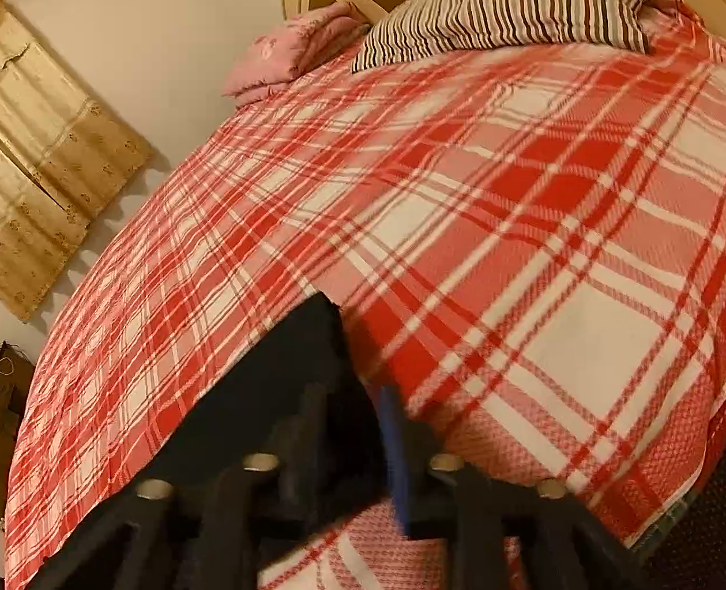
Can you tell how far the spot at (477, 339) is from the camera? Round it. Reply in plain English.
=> The depth of the spot at (477, 339) is 6 inches.
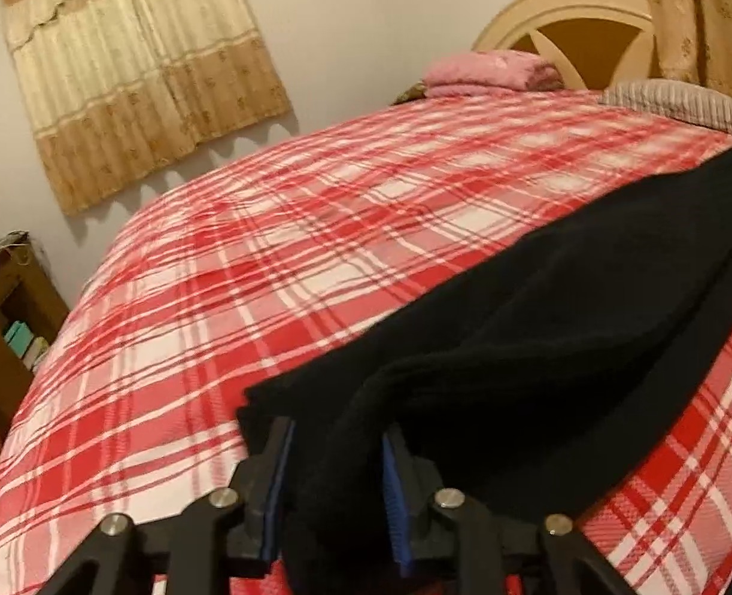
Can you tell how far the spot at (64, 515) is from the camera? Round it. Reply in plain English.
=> The depth of the spot at (64, 515) is 5 inches.
